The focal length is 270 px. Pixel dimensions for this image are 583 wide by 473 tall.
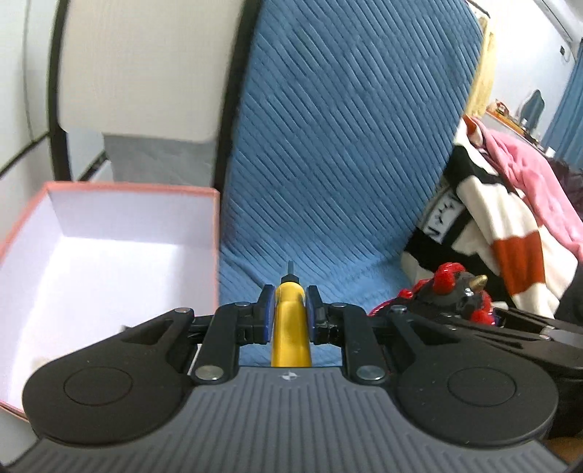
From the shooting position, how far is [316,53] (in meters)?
0.308

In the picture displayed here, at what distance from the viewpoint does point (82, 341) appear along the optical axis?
0.266 m

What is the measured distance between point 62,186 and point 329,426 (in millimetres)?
477

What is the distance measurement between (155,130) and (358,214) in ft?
1.190

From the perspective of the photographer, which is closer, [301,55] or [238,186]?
[301,55]

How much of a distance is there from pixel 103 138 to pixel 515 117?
3.115 meters

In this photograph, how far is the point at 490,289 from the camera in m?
0.330

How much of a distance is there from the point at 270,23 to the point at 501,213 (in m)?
0.444

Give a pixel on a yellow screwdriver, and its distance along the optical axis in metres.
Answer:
[290, 328], 0.124 metres

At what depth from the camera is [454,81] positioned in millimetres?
337

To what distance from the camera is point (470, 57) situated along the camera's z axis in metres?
0.309

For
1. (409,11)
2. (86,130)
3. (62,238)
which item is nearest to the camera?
(409,11)

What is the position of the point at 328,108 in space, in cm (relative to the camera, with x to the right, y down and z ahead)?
(5.3, -17.0, 35.8)

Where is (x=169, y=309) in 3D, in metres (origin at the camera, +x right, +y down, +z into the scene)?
(-0.173, 0.113, 0.350)

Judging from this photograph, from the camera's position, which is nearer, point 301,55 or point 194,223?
point 301,55

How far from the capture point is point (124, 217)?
1.263 feet

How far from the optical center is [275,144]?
37.6cm

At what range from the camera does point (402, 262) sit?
0.540 m

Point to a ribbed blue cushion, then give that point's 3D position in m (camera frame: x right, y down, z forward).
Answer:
(339, 146), at (0.072, -0.125, 0.393)
